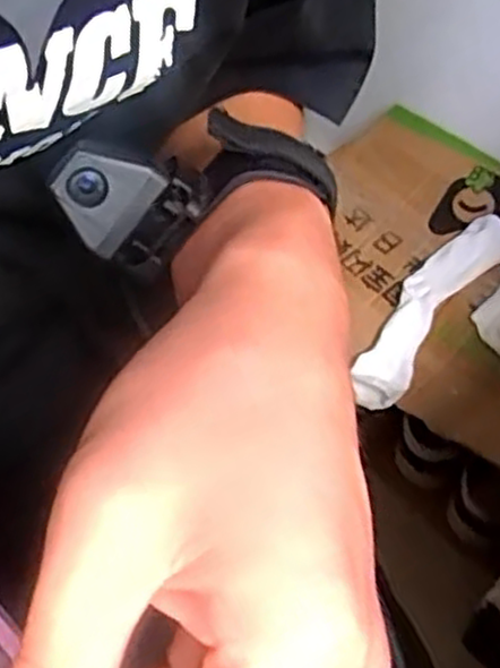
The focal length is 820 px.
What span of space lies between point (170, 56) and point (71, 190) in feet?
0.188

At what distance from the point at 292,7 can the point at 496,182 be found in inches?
28.73

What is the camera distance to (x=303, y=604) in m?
0.145

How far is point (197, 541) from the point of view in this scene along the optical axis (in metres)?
0.154

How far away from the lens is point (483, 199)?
965 millimetres

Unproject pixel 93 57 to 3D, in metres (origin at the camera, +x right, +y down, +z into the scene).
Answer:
(-0.046, -0.081, 0.235)

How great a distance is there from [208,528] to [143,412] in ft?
0.091

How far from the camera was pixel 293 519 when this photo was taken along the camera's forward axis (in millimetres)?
154

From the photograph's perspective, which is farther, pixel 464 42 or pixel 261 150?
pixel 464 42

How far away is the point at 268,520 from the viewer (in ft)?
0.504

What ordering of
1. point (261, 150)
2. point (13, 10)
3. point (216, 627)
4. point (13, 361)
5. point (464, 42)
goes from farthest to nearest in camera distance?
point (464, 42), point (13, 361), point (261, 150), point (13, 10), point (216, 627)

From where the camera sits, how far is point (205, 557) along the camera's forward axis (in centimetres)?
15.2

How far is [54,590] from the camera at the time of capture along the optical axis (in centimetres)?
15.9

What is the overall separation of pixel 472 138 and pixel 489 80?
78mm

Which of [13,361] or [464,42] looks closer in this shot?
[13,361]

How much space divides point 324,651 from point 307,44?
0.234m

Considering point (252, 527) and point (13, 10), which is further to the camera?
point (13, 10)

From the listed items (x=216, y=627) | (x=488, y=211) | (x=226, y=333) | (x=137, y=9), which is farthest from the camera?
(x=488, y=211)

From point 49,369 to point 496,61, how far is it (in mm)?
862

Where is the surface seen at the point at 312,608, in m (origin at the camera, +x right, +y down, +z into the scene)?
(0.011, 0.047, 0.145)

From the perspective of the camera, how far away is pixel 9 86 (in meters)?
0.222

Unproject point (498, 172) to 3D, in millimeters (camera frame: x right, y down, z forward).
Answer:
(298, -193, 958)

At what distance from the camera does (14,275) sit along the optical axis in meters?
0.313
